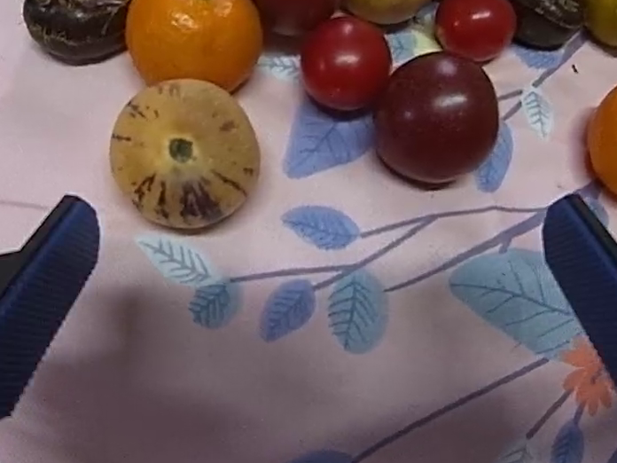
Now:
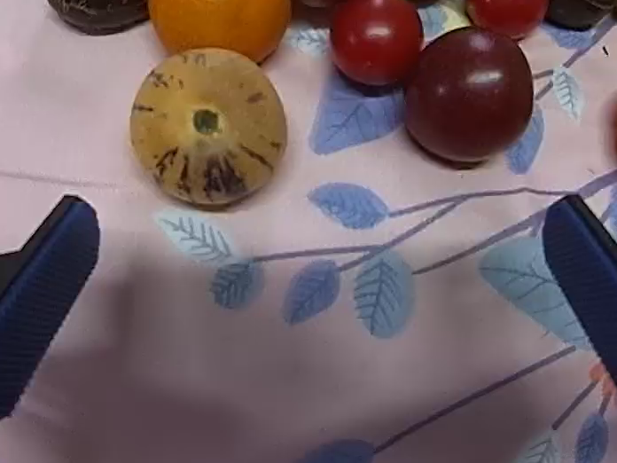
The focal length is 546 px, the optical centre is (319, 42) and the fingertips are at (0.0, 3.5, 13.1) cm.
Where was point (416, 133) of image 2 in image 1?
[386, 156]
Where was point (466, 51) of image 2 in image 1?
[432, 76]
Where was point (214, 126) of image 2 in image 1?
[189, 154]
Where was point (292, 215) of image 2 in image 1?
[267, 237]
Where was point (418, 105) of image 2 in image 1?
[387, 128]
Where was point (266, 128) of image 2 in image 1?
[239, 155]
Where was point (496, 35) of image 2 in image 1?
[461, 60]
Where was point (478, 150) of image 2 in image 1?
[447, 170]
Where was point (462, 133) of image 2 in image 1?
[431, 155]
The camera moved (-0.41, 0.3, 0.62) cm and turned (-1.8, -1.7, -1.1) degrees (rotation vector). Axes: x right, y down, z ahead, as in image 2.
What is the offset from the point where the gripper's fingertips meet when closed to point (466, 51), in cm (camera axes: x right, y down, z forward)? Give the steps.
Match in image 1: (432, 76)
Lens distortion: too large to triangulate
Estimated depth ≈ 15.0 cm
Right of the camera ≈ 4.2 cm
Down from the camera ≈ 0.3 cm
Offset = (right, down, depth) − fingertips = (4.2, 0.3, 15.0) − (0.0, 3.5, 13.1) = (4.2, -3.2, 1.9) cm
Is that point where the fingertips would close? no
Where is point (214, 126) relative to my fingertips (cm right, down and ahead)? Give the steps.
Match in image 1: (189, 154)
Lens distortion: small
Without the rotation = (189, 154) rotated by (1.8, 1.7, 1.1) degrees = (205, 133)
Parallax in x = 205 − 214 = -9 px, too small to triangulate
Estimated depth ≈ 13.3 cm
Right of the camera = (x − centre x) × depth ÷ focal length = (214 − 319) × 13.3 ÷ 546 = -2.6 cm
Down from the camera = (y − centre y) × depth ÷ focal length = (126 − 42) × 13.3 ÷ 546 = 2.0 cm
Offset = (right, down, depth) − fingertips = (-2.6, 2.0, 13.3) − (0.0, 3.5, 13.1) = (-2.6, -1.5, 0.2) cm
Is that point where the fingertips would close? maybe
